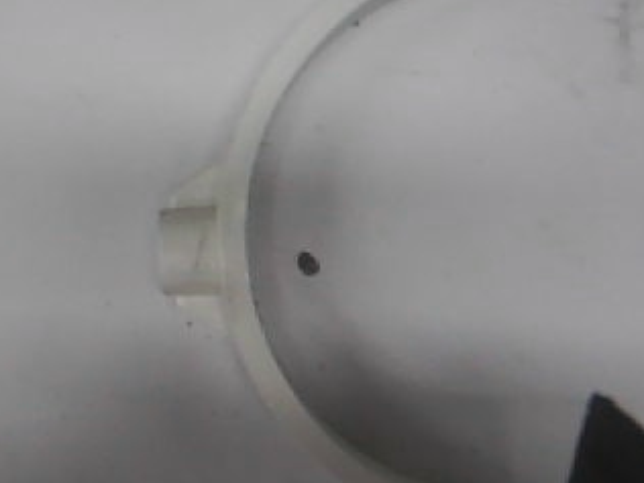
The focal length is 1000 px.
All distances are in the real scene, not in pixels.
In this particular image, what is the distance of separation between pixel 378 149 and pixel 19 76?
0.08m

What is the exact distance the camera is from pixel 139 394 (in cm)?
21.2

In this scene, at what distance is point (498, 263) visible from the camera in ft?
0.72

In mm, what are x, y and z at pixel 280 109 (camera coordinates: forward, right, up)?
(216, -9, 29)

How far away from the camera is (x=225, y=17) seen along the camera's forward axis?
216 millimetres

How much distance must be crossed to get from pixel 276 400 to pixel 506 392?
0.05 metres

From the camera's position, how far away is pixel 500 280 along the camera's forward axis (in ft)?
0.72

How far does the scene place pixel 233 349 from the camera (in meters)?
0.21

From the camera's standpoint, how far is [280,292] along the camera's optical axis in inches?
8.45

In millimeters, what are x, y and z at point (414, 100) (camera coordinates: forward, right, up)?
(218, 20, 30)

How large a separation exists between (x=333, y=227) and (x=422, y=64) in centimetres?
4.0

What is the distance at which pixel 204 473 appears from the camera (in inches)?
8.37

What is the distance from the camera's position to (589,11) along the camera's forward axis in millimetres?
222

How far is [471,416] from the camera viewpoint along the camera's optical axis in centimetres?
21.7

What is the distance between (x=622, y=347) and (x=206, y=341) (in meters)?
0.09

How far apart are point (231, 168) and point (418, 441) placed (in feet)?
0.23

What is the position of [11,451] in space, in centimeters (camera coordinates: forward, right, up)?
(20.9, -6.6, -4.5)

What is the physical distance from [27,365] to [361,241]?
7.6cm
